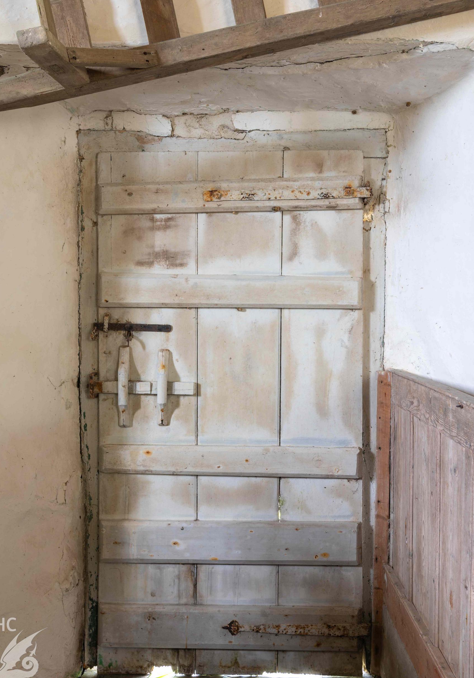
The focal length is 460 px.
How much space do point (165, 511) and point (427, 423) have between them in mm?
889

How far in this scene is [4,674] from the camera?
1.30 meters

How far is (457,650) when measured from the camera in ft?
3.16

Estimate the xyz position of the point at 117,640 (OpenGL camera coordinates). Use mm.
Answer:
(-399, -1005, -1522)

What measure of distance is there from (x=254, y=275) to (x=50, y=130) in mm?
780

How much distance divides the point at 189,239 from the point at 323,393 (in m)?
0.68

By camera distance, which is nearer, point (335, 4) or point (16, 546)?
point (335, 4)

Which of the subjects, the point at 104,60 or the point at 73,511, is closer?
the point at 104,60

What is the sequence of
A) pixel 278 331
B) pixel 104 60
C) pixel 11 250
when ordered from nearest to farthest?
pixel 104 60 → pixel 11 250 → pixel 278 331

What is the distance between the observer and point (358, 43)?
3.72ft

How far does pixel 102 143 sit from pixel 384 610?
1784 mm

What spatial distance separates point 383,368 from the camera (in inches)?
60.4

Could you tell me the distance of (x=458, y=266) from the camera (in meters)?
1.21

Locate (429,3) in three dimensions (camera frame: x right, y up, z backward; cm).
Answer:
(44, 76, -105)

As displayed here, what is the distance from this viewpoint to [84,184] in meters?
1.56

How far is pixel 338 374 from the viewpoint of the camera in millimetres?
1517

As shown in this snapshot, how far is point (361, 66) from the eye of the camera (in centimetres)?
122

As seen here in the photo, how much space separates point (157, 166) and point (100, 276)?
0.41m

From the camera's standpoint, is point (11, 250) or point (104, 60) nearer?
point (104, 60)

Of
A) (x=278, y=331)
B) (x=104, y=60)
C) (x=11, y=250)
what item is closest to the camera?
(x=104, y=60)

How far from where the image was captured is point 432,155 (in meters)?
1.32

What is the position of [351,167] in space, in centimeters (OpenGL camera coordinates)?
(37, 56, -150)

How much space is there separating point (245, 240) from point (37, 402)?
0.82m
